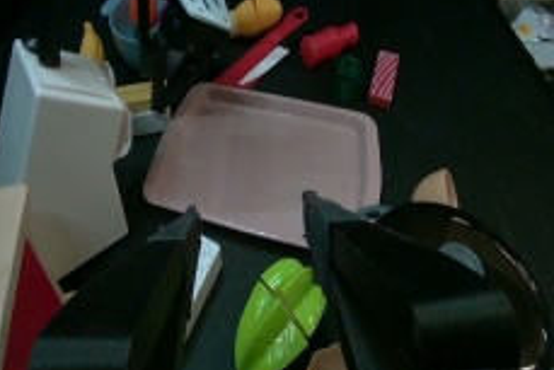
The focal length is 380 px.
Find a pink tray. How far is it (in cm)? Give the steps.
Pixel: (245, 160)
Edges: (162, 135), (377, 192)
Size in pixels = √((377 - 162)² + (192 - 135)²) = 222 px
Physical size ≈ 25.0 cm
Depth = focal length × physical size / size in pixels = 380 × 25.0 / 222 = 42.8 cm
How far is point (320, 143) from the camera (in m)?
0.446
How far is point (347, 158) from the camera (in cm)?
43.1
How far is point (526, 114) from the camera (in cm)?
45.7
